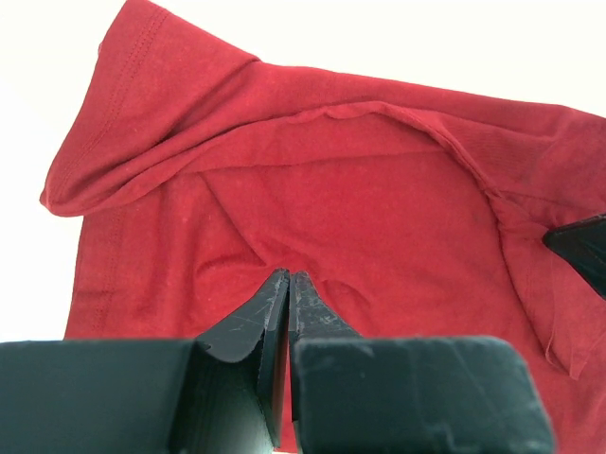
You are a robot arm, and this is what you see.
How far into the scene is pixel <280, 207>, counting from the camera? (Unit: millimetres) 280
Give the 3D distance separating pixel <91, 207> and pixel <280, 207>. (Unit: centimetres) 13.0
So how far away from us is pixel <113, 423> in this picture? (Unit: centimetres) 3.3
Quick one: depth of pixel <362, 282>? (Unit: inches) 12.4
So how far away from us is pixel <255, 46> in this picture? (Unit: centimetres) 26.5
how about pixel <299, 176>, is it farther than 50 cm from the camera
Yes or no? no
